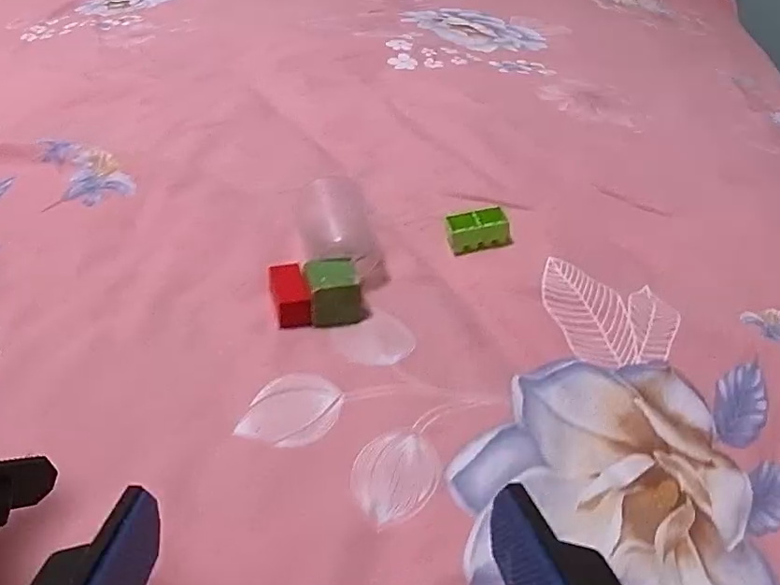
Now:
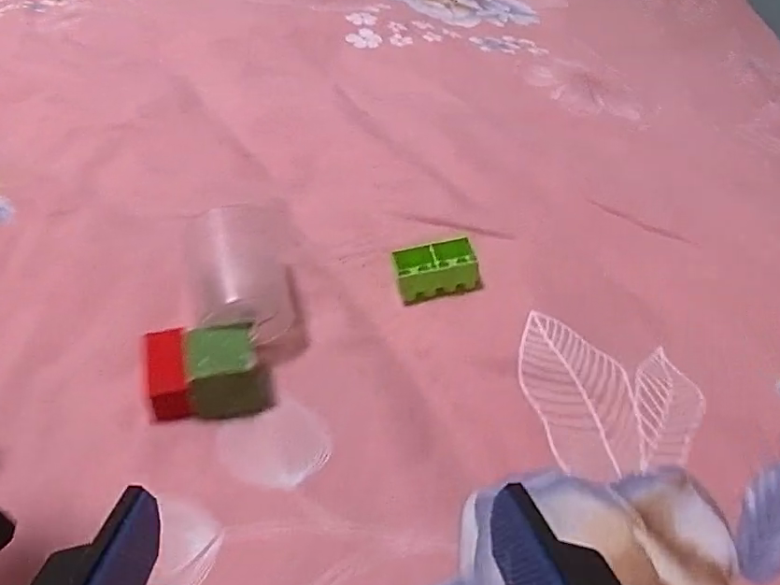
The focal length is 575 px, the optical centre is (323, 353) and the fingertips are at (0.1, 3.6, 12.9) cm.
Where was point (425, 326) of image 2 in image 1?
[472, 269]
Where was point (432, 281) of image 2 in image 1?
[475, 237]
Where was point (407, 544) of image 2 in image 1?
[476, 400]
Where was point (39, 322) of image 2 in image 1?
[174, 263]
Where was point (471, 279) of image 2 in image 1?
[503, 237]
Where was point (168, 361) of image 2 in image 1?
[292, 282]
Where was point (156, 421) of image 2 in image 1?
[283, 328]
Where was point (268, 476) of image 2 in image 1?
[373, 358]
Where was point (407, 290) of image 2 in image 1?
[456, 244]
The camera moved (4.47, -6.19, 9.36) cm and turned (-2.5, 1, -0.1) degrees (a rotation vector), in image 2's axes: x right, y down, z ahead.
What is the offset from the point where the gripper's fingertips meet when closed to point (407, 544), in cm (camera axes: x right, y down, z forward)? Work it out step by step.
In image 1: (476, 400)
Lens distortion: small
With the camera's turn undone = (476, 400) rotated by (2.5, -1, 0.1) degrees = (465, 375)
Shift in y = 375 - 544 = -169 px
Pixels from centre = 375 - 353 = 22 px
Depth = (focal length * move down - pixels from centre * move ahead) / shift = (575 * (-6.19) - 22 * 9.36) / (-169) = (-3559.25 - 205.92) / (-169) = -3765.17 / (-169) = 22.3 cm
Right of the camera ~ 3.4 cm
Down from the camera ~ 7.8 cm
From the fingertips = (right, down, depth) - fingertips = (3.4, 7.8, 22.3) - (0.1, 3.6, 12.9) = (3.3, 4.2, 9.4) cm
Is that point where the fingertips would close? no
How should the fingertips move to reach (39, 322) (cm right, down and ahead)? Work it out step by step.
In image 1: (174, 263)
Lens distortion: too large to triangulate
Estimated depth ~ 28.2 cm
Right of the camera ~ -15.3 cm
Down from the camera ~ -1.6 cm
From the fingertips = (right, down, depth) - fingertips = (-15.3, -1.6, 28.2) - (0.1, 3.6, 12.9) = (-15.4, -5.2, 15.3) cm
Is that point where the fingertips would close? no
